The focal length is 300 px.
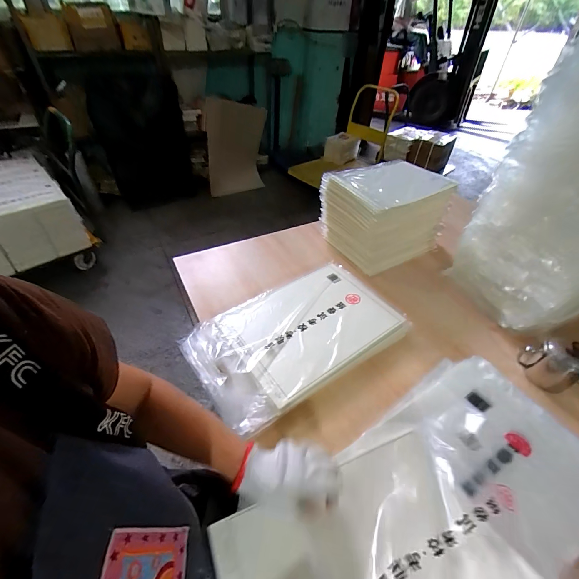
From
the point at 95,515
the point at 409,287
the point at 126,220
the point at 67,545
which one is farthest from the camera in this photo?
the point at 126,220

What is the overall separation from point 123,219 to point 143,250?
1.189ft

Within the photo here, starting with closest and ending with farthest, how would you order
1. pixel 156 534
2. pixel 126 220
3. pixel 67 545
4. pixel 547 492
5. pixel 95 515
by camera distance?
1. pixel 67 545
2. pixel 95 515
3. pixel 156 534
4. pixel 547 492
5. pixel 126 220

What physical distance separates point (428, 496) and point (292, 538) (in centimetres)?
21.5

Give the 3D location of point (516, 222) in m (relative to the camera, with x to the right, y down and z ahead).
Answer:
(0.489, -0.144, 0.649)

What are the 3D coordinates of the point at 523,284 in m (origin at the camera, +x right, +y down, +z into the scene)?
(0.534, -0.011, 0.687)

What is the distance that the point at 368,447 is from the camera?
524mm

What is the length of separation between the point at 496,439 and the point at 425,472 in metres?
0.164

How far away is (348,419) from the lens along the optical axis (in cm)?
58.9

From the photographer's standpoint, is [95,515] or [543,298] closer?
[95,515]

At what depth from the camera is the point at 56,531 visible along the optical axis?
0.187 metres

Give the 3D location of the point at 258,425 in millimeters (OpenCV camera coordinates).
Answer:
(-55, 243, 537)

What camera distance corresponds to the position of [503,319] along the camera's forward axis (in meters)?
0.756

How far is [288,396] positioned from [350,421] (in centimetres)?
13.3

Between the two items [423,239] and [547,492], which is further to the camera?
[423,239]

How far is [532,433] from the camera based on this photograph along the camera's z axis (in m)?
0.547

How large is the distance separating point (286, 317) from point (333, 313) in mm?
116

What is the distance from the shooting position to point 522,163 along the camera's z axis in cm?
59.2

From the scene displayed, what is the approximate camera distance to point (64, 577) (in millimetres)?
183

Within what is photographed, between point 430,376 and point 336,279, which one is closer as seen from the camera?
point 430,376

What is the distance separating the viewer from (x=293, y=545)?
0.398 m

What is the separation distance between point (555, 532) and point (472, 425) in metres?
0.164

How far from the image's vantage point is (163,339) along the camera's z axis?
1.751m
